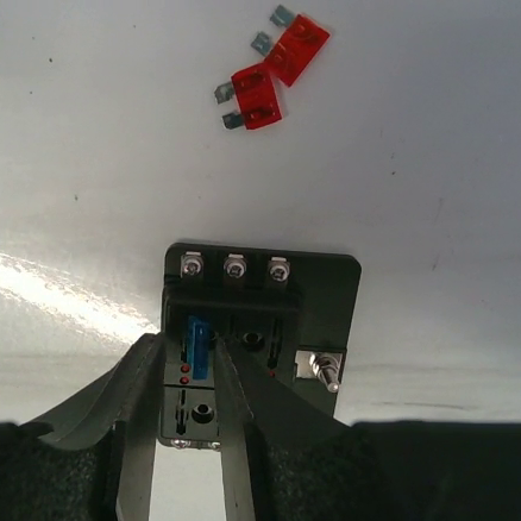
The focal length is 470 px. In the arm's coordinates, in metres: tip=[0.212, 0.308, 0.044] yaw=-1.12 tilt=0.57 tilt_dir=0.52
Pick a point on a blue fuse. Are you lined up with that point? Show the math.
Blue fuse: pixel (198, 344)
Going straight down, the gripper lands at: (182, 330)
Gap right in the image ≈ 0.006 m
Gap up in the image ≈ -0.004 m
Image right, in the arm's axes = (cos(yaw), sin(yaw)) = (cos(-1.12), sin(-1.12)) = (0.436, -0.900)
Image up, in the arm's axes = (-sin(yaw), cos(yaw)) = (0.900, 0.436)
Move = gap right × image right + gap up × image up = 0.006 × (0.436, -0.900) + (-0.004) × (0.900, 0.436) = (-0.001, -0.007) m
Goal = tip + move = (0.212, 0.308) + (-0.001, -0.007) = (0.211, 0.301) m
Length of the move = √((-0.001)² + (-0.007)²) = 0.007 m
Lined up (within 0.02 m)? 0.007 < 0.02, so yes
